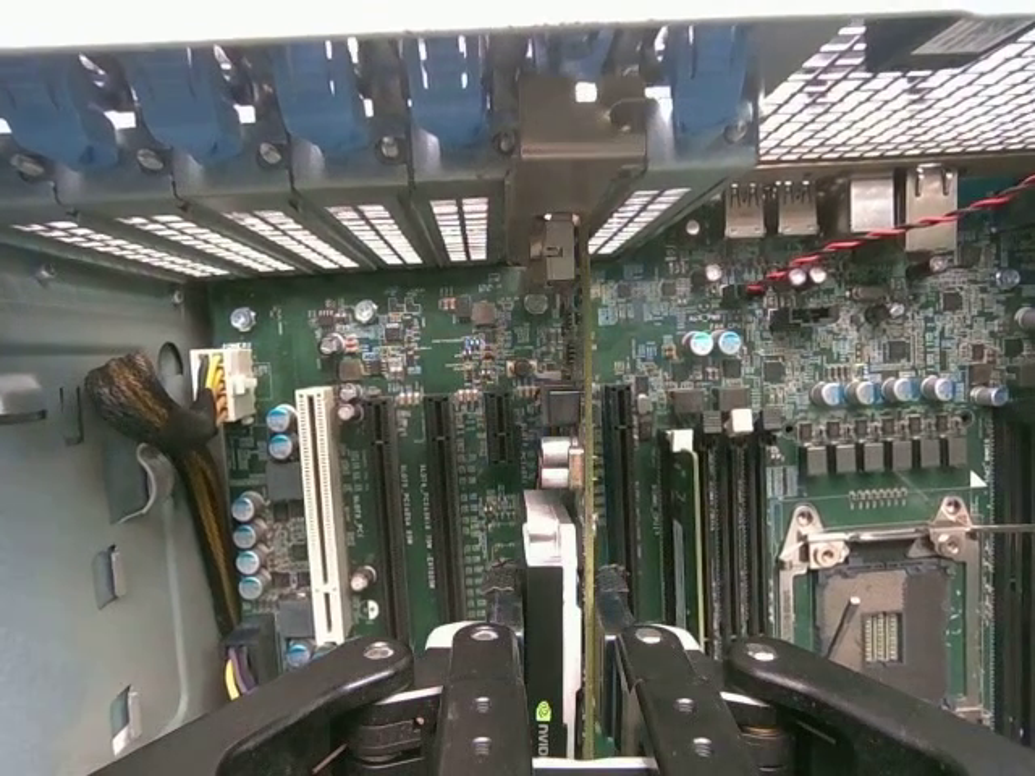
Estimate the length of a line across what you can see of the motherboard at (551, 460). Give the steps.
Real span ≈ 27.7 cm
Edges: (227, 460), (995, 460)
Apparent span = 995 - 227 = 768 px
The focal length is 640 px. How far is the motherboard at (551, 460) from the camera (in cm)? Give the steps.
Depth = focal length × real span / apparent span = 640 × 27.7 / 768 = 23.1 cm
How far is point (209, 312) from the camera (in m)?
0.217
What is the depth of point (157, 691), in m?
0.182
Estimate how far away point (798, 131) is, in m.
0.160
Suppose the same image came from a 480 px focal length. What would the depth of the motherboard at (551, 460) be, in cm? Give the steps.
Depth = focal length × real span / apparent span = 480 × 27.7 / 768 = 17.3 cm
